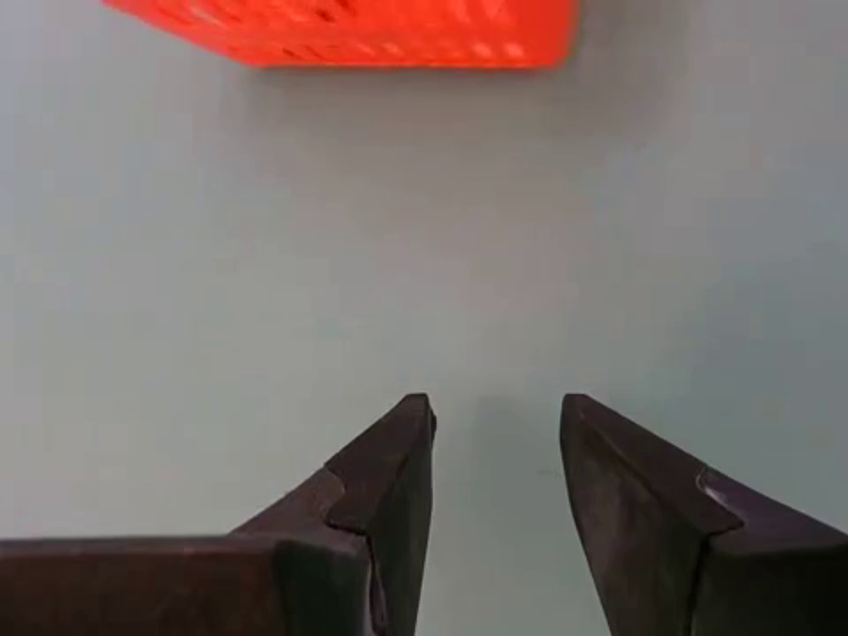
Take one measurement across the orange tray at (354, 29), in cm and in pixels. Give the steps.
True span ≈ 8.7 cm
Edges: (174, 34), (571, 34)
Span in pixels = 571 − 174 = 397 px
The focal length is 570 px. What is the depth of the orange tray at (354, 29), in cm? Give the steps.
Distance = focal length × true span ÷ span in pixels = 570 × 8.7 ÷ 397 = 12.5 cm
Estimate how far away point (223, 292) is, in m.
0.155
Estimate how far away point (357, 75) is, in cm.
14.8
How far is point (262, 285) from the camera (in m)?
0.152
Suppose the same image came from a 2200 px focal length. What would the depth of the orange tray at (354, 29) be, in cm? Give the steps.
Distance = focal length × true span ÷ span in pixels = 2200 × 8.7 ÷ 397 = 48.2 cm
